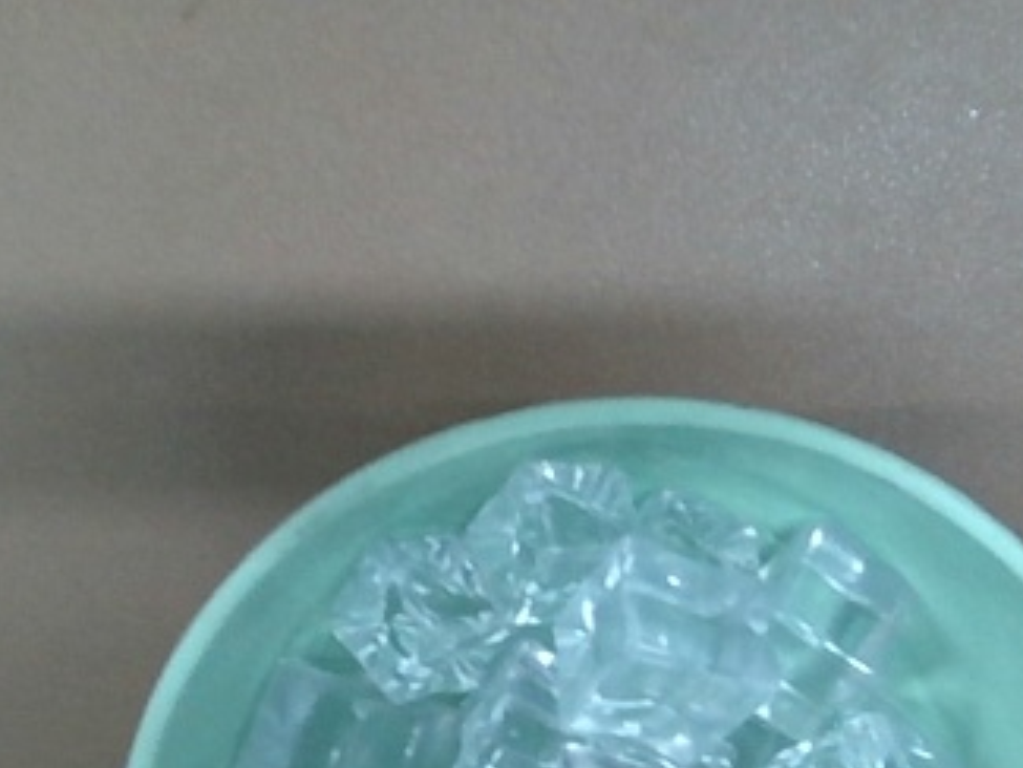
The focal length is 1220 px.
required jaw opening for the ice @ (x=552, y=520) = 17 millimeters
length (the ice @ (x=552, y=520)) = 25 millimeters
